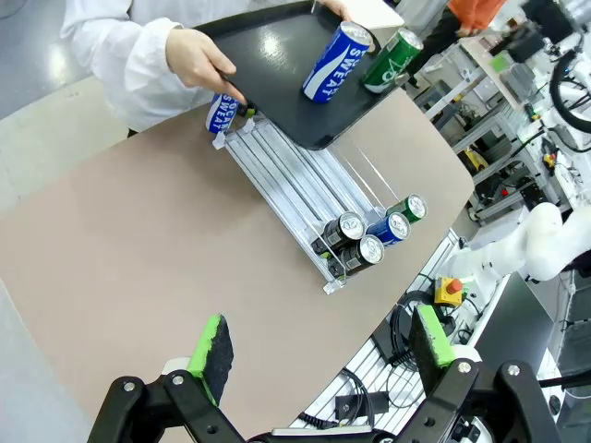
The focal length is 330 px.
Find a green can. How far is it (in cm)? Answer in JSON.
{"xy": [413, 207], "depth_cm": 61.4}
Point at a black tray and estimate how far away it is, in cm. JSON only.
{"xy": [273, 45], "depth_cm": 57.0}
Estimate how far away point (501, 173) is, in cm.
242.2
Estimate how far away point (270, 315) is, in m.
0.575
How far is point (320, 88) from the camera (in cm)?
52.3
